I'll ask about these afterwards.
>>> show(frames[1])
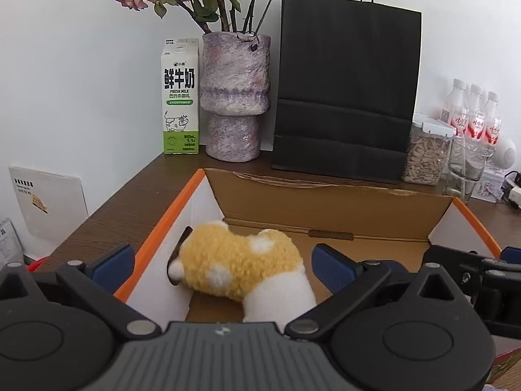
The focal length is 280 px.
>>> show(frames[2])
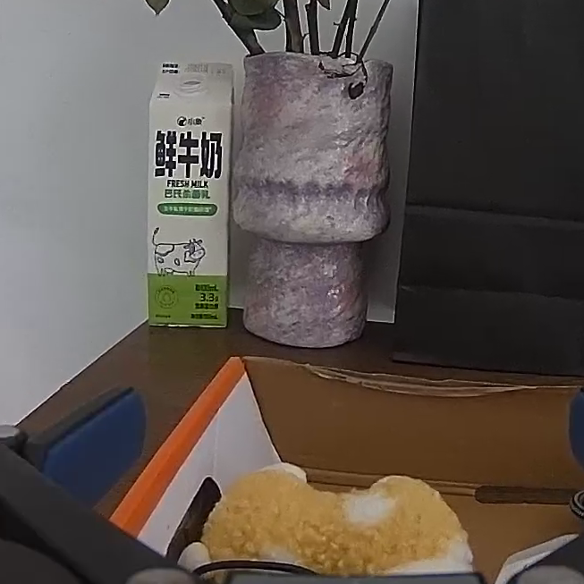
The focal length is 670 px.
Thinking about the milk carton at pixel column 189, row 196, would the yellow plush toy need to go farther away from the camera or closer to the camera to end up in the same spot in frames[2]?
Farther
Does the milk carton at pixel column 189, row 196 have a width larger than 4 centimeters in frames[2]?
Yes
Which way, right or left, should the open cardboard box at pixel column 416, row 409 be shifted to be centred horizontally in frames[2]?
Left
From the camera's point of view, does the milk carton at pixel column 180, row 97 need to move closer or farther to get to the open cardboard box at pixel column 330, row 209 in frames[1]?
Closer
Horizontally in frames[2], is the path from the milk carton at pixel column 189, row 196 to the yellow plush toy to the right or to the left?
Right
